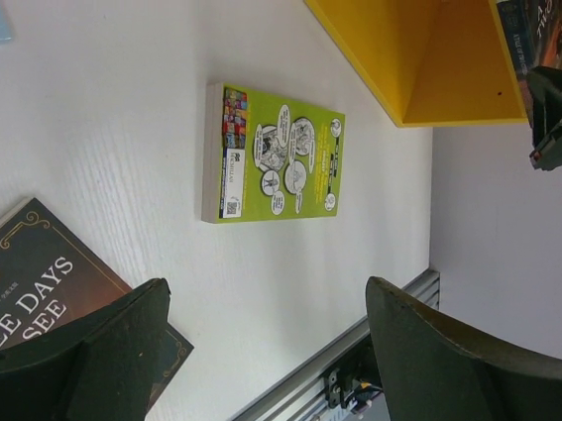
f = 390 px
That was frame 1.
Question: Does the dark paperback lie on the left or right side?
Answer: Left.

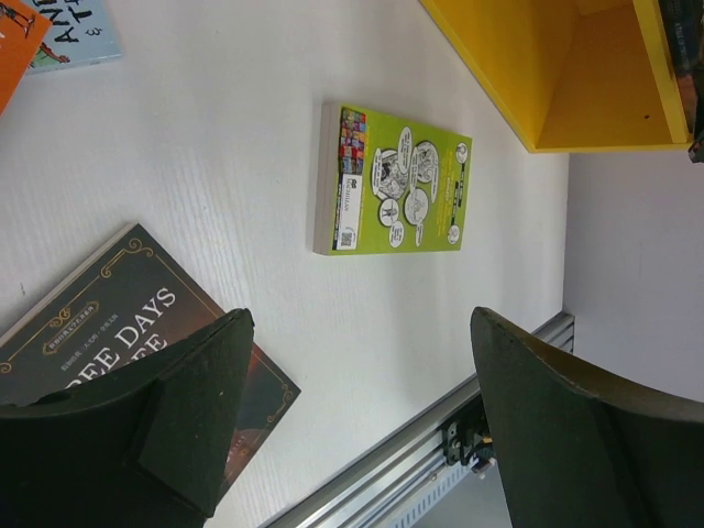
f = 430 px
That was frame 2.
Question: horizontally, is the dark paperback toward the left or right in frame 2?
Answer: Left.

